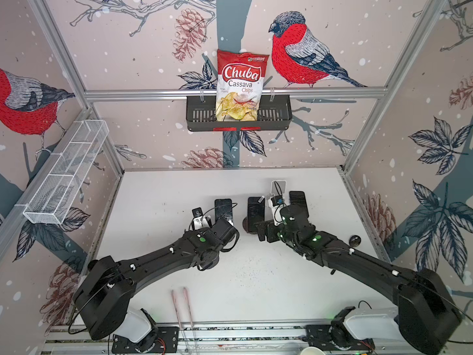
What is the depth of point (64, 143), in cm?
82.4
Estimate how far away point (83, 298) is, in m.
0.449
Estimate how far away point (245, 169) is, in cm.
127.5
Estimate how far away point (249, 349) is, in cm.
73.4
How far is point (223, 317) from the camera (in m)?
0.785
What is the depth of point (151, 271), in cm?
48.0
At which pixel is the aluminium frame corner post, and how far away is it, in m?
(109, 144), 1.144 m
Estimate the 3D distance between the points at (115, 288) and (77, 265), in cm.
63.0
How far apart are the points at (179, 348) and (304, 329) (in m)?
0.401
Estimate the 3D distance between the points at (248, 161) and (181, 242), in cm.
76.9
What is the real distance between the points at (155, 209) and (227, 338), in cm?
59.2
